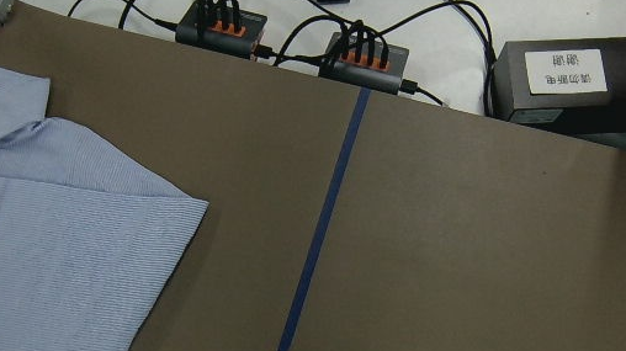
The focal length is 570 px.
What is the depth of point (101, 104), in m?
0.561
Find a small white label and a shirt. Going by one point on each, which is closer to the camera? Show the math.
Small white label: pixel (557, 72), depth ≈ 59.6 cm
Shirt: pixel (56, 238), depth ≈ 53.0 cm
Depths: 53.0 < 59.6
Closer to the camera: shirt
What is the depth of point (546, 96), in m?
0.591
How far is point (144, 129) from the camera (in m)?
0.554
